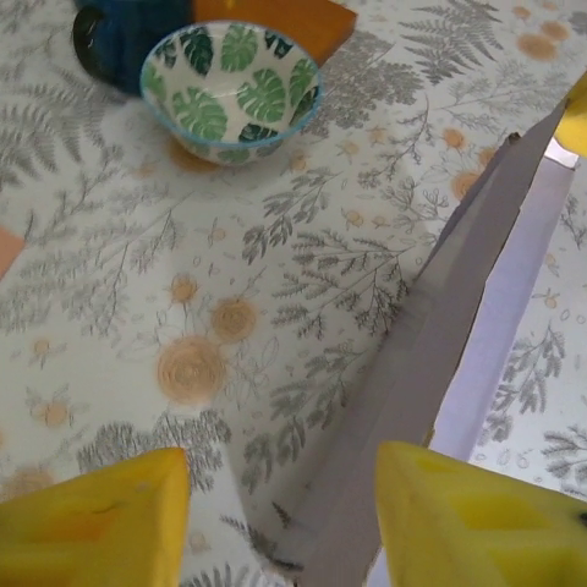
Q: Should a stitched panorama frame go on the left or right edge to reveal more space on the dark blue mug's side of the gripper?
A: left
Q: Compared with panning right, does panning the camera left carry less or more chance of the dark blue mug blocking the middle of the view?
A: more
